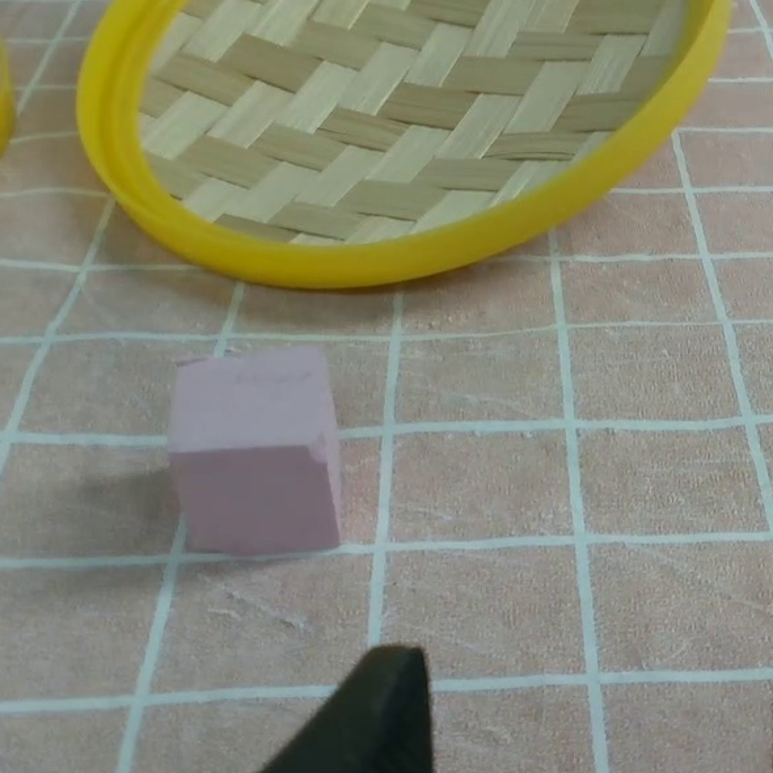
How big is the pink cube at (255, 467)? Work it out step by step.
Actual size ≈ 4.7 cm
Edges: (245, 355), (263, 554)
Size in the image = √((263 - 245)² + (554 - 355)²) = 200 px
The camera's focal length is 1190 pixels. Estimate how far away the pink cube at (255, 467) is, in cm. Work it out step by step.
Depth = focal length × actual size / size in the image = 1190 × 4.7 / 200 = 28.0 cm
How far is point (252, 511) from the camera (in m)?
0.274
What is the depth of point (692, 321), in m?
0.350
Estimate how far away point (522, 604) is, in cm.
27.3
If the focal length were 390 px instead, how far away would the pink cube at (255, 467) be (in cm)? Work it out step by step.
Depth = focal length × actual size / size in the image = 390 × 4.7 / 200 = 9.2 cm
